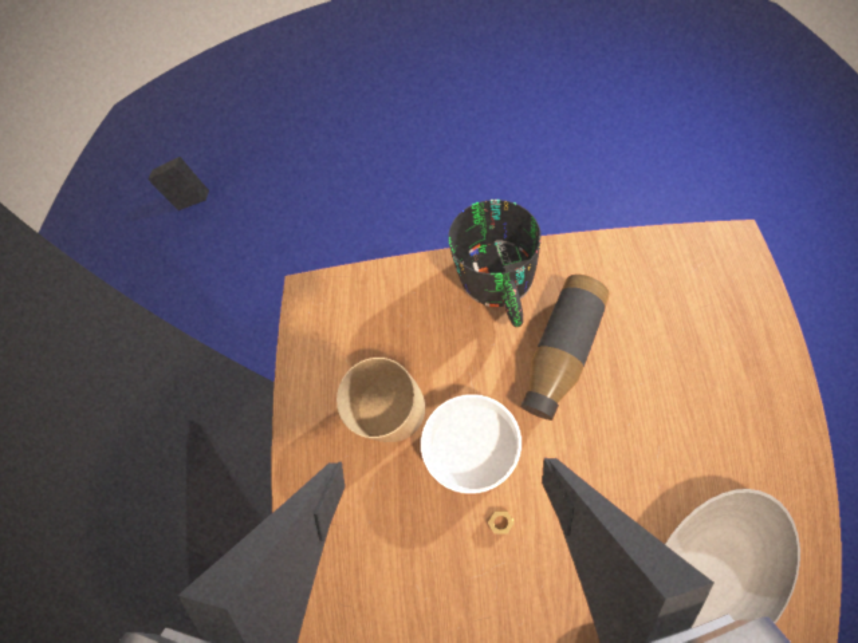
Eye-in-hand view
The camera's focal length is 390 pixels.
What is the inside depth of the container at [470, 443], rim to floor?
3.5 centimetres

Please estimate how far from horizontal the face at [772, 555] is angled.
41°

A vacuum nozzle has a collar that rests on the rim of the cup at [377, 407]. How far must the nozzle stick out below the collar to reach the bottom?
4.7 centimetres

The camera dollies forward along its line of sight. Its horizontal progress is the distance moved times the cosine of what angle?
64°

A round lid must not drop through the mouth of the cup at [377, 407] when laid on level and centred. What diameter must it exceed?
6.6 centimetres

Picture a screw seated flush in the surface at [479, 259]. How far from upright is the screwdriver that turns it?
0°

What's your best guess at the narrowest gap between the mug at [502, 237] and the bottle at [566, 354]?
2.0 centimetres

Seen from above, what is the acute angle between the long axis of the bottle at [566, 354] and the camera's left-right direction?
62°

